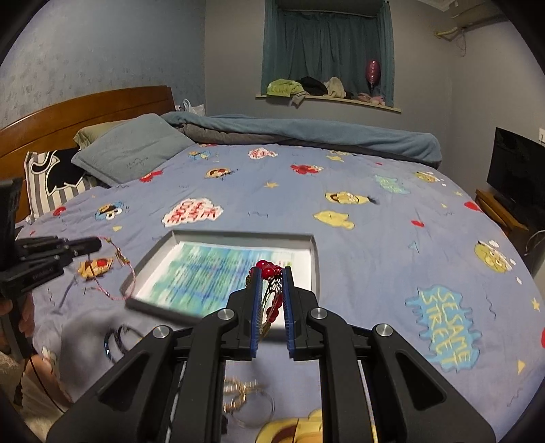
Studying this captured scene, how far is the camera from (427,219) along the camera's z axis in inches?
17.89

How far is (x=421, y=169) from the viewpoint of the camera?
843 millimetres

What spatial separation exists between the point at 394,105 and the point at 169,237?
239.5 centimetres

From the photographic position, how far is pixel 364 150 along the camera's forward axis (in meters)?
1.034

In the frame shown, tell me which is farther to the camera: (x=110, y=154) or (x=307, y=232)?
(x=110, y=154)

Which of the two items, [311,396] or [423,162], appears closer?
[311,396]

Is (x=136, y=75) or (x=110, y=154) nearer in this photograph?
(x=110, y=154)

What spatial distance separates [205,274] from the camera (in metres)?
0.341

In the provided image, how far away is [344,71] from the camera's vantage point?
82.44 inches

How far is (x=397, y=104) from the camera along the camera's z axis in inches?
66.12

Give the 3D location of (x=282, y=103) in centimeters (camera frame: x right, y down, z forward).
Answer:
(14.3, -132.0, 204.9)

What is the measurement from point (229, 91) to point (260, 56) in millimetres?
559

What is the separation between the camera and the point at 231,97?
83.63 inches

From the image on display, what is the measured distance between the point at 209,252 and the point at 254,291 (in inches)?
12.79

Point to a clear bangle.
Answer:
(248, 399)

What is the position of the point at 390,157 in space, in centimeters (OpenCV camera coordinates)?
(67.4, -36.3, 99.0)

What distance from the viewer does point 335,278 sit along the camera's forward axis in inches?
12.53

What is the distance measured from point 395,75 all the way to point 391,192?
1.943 meters
